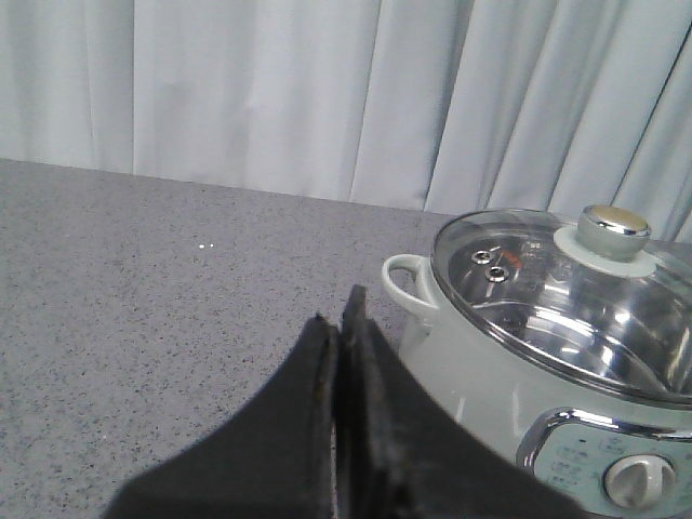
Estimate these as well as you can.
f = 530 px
Along the camera's viewing axis, pixel column 492, row 56 is 27.4in out.
The Euclidean distance from pixel column 630, row 498 to pixel column 270, row 170 measures 23.7in.
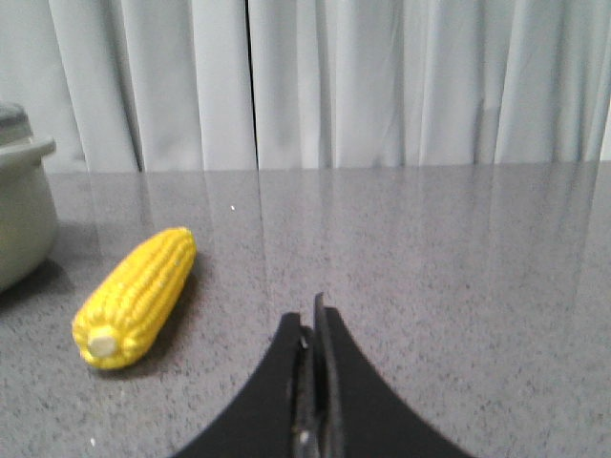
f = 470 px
Along the camera's viewing axis, pixel column 166, row 29 is 28.2in out.
The Euclidean distance from pixel column 166, row 29 to pixel column 315, row 385 measures 28.6in.
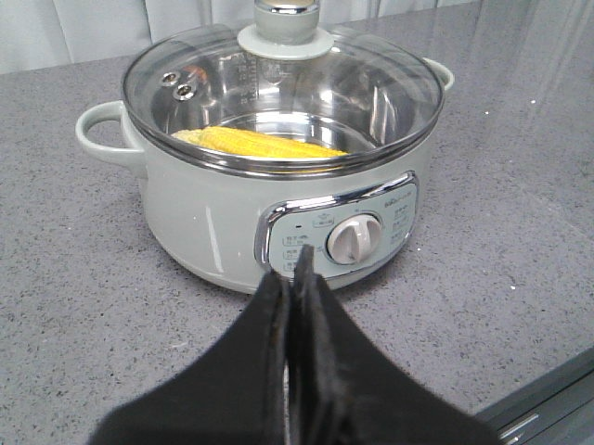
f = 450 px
Along the camera's viewing axis, pixel column 309, row 254 is 5.6in out.
The Euclidean distance from pixel column 329, row 160 to pixel column 74, row 348 measures 8.9in.
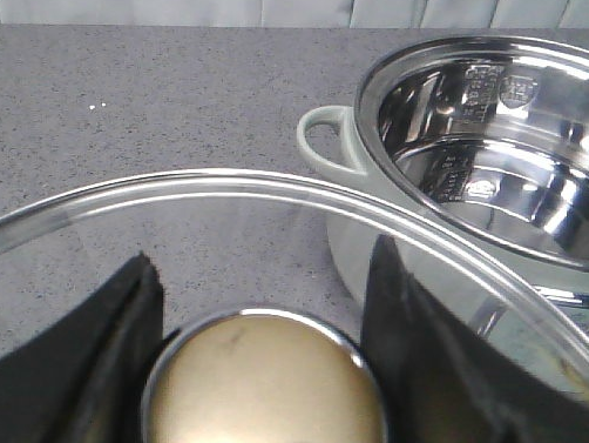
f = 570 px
Along the camera's viewing axis, pixel column 305, row 208 is 8.0in out.
The Euclidean distance from pixel column 570, row 374 to pixel column 53, row 98 measures 21.7in.
